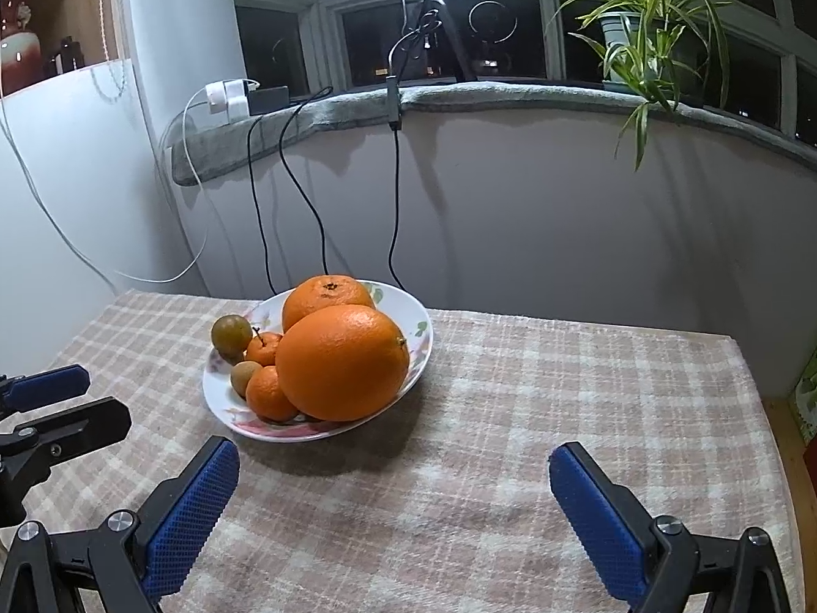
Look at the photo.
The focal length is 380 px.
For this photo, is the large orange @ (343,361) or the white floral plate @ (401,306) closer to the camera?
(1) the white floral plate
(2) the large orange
(2) the large orange
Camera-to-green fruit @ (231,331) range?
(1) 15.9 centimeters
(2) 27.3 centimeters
(2) 27.3 centimeters
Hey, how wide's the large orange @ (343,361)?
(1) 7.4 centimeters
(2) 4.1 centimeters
(1) 7.4 centimeters
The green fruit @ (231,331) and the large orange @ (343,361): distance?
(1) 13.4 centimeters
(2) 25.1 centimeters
(1) 13.4 centimeters
